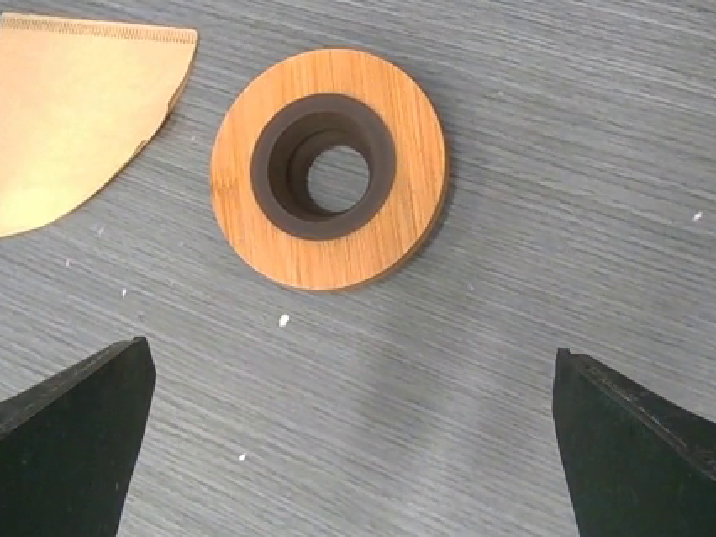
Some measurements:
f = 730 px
the round wooden collar at <330, 98> lateral side relative to the gripper	Left
forward distance from the jaw tips along the tool axis to the round wooden collar at <330, 98>	16.4cm
